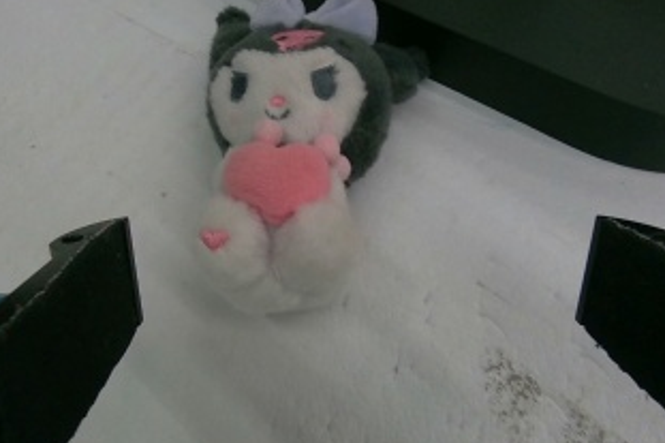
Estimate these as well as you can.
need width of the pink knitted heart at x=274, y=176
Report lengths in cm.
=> Around 2.9 centimeters across.
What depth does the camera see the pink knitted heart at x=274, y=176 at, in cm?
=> Roughly 12.6 centimeters.
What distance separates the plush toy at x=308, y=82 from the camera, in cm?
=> 14.3 centimeters from the camera.
